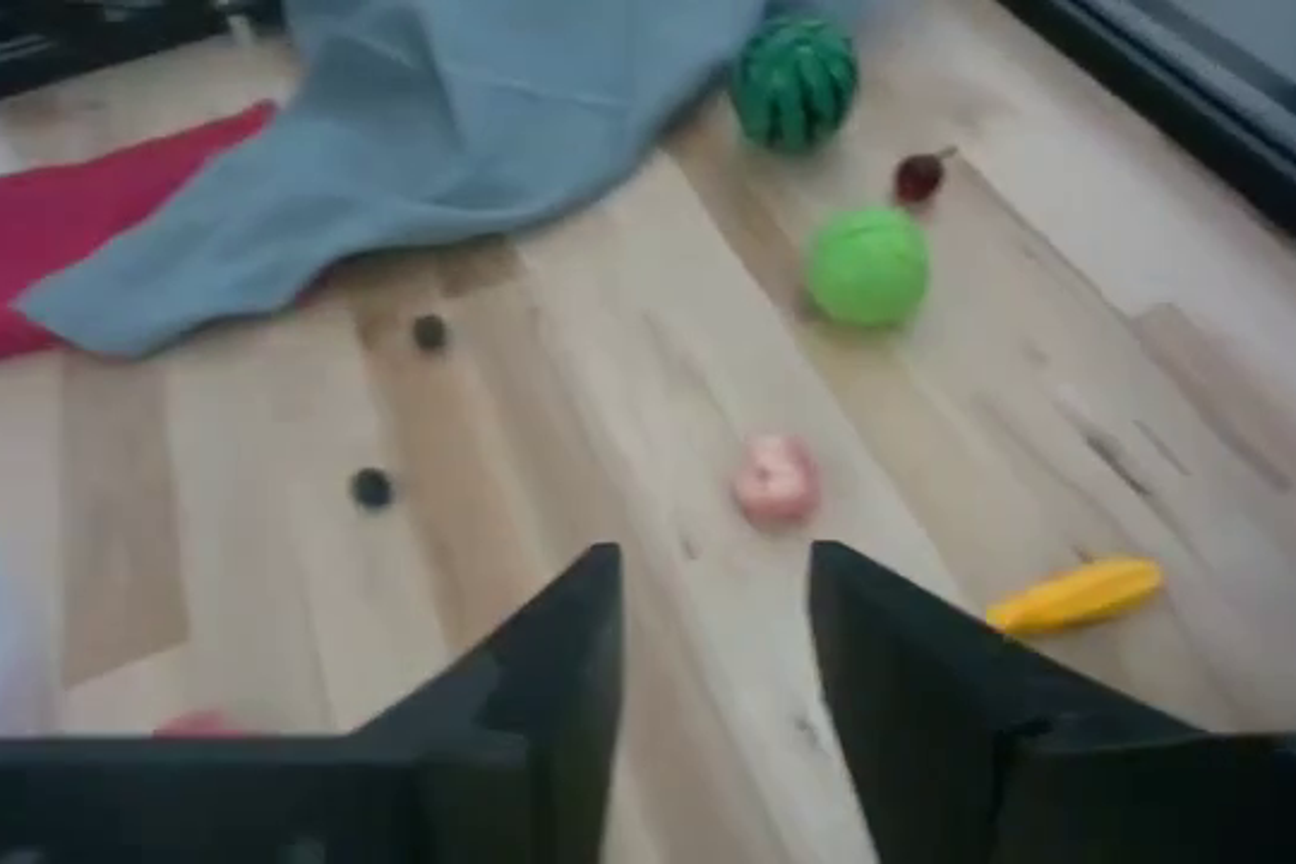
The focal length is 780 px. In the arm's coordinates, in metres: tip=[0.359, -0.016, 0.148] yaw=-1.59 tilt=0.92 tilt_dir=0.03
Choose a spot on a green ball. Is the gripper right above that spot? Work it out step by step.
Green ball: pixel (870, 265)
Where the gripper would land: (707, 766)
Gap right in the picture ~ 0.072 m
Gap up in the picture ~ 0.180 m
Picture right, in the arm's axes = (cos(yaw), sin(yaw)) = (cos(-1.59), sin(-1.59)) = (-0.019, -1.000)
Picture up, in the arm's axes = (-sin(yaw), cos(yaw)) = (1.000, -0.019)
Move = gap right * picture right + gap up * picture up = 0.072 * (-0.019, -1.000) + 0.180 * (1.000, -0.019) = (0.179, -0.075) m
Goal = tip + move = (0.359, -0.016) + (0.179, -0.075) = (0.538, -0.091) m
Distance to move = sqrt(0.179**2 + (-0.075)**2) = 0.194 m
Lined up (within 0.02 m)? 0.194 >= 0.02, so no
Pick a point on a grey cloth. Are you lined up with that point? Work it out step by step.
Grey cloth: pixel (450, 121)
Where the gripper would land: (707, 766)
Gap right in the picture ~ -0.120 m
Gap up in the picture ~ 0.307 m
Picture right, in the arm's axes = (cos(yaw), sin(yaw)) = (cos(-1.59), sin(-1.59)) = (-0.019, -1.000)
Picture up, in the arm's axes = (-sin(yaw), cos(yaw)) = (1.000, -0.019)
Move = gap right * picture right + gap up * picture up = -0.120 * (-0.019, -1.000) + 0.307 * (1.000, -0.019) = (0.309, 0.114) m
Goal = tip + move = (0.359, -0.016) + (0.309, 0.114) = (0.668, 0.098) m
Distance to move = sqrt(0.309**2 + 0.114**2) = 0.329 m
Lined up (within 0.02 m)? 0.329 >= 0.02, so no
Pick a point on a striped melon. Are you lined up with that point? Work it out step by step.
Striped melon: pixel (795, 82)
Where the gripper would land: (707, 766)
Gap right in the picture ~ 0.050 m
Gap up in the picture ~ 0.278 m
Picture right, in the arm's axes = (cos(yaw), sin(yaw)) = (cos(-1.59), sin(-1.59)) = (-0.019, -1.000)
Picture up, in the arm's axes = (-sin(yaw), cos(yaw)) = (1.000, -0.019)
Move = gap right * picture right + gap up * picture up = 0.050 * (-0.019, -1.000) + 0.278 * (1.000, -0.019) = (0.277, -0.055) m
Goal = tip + move = (0.359, -0.016) + (0.277, -0.055) = (0.636, -0.071) m
Distance to move = sqrt(0.277**2 + (-0.055)**2) = 0.282 m
Lined up (within 0.02 m)? 0.282 >= 0.02, so no
